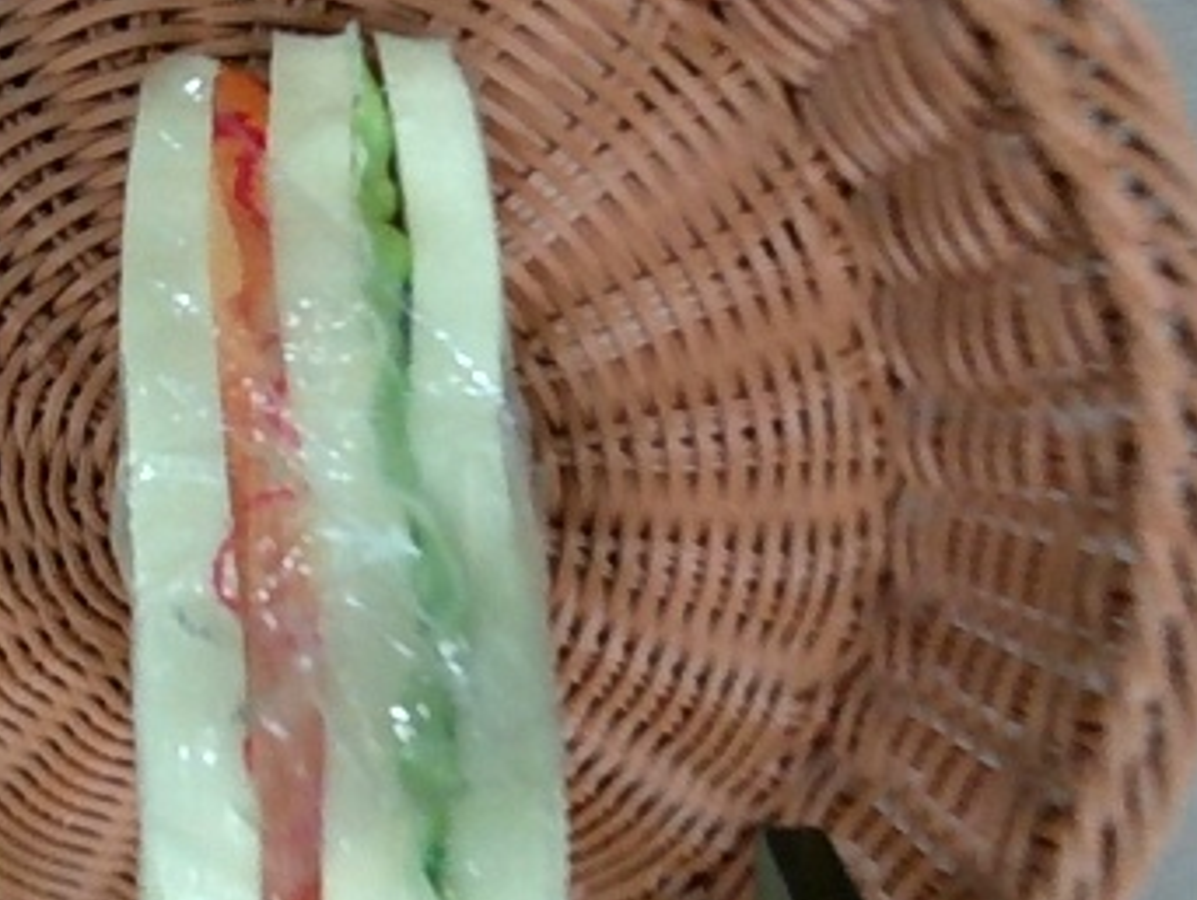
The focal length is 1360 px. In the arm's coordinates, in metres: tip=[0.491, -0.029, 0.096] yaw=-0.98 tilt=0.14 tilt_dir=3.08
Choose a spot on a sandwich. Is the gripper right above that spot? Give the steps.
Sandwich: at (344, 646)
Going straight down, the gripper lands at: (367, 849)
Offset right in the picture ≈ -0.002 m
Offset up in the picture ≈ 0.028 m
Picture right, in the arm's axes = (cos(yaw), sin(yaw)) = (cos(-0.98), sin(-0.98)) = (0.557, -0.830)
Picture up, in the arm's axes = (-sin(yaw), cos(yaw)) = (0.830, 0.557)
Move = offset right × picture right + offset up × picture up = -0.002 × (0.557, -0.830) + 0.028 × (0.830, 0.557) = (0.022, 0.017) m
New position = tip + move = (0.491, -0.029) + (0.022, 0.017) = (0.513, -0.012) m
Length of the move = √(0.022² + 0.017²) = 0.028 m
Lined up (within 0.02 m)? 0.028 ≥ 0.02, so no
